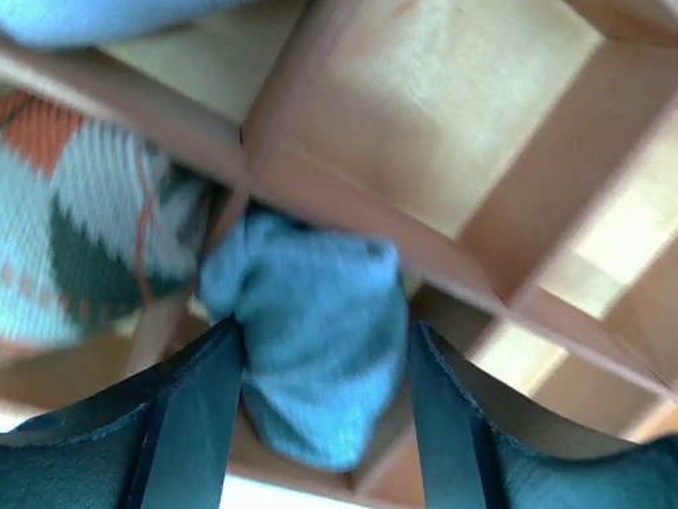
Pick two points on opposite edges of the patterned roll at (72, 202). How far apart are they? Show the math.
Physical size ≈ 4.9 cm
Endpoints: (72, 109), (72, 345)
Size in pixels = 345 - 109 = 236 px
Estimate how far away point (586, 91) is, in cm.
15.5
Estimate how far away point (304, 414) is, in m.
0.136
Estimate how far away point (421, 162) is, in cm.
16.5
